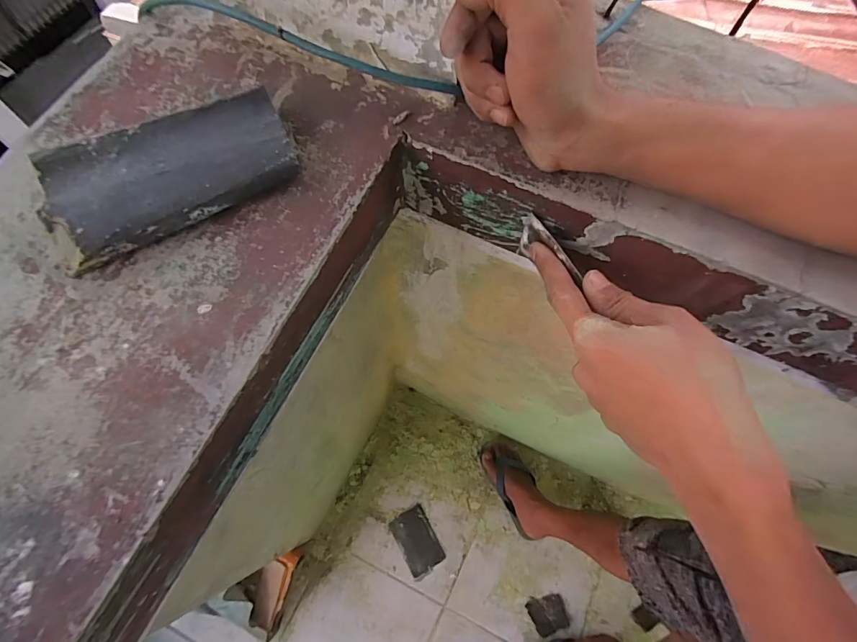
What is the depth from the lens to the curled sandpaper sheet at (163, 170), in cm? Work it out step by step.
Edges: (40, 220), (279, 118)
Actual size parallel to the image plane ~ 15.6 cm
Size in pixels = sqrt((279 - 40)**2 + (220 - 118)**2) = 260 px
Focal length ~ 420 px
Distance from the camera = focal length * actual size / size in pixels = 420 * 15.6 / 260 = 25.2 cm
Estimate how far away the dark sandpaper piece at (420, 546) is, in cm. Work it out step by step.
Edges: (402, 512), (431, 570)
Actual size parallel to the image plane ~ 16.0 cm
Size in pixels = sqrt((431 - 402)**2 + (570 - 512)**2) = 65 px
Distance from the camera = focal length * actual size / size in pixels = 420 * 16.0 / 65 = 103.4 cm
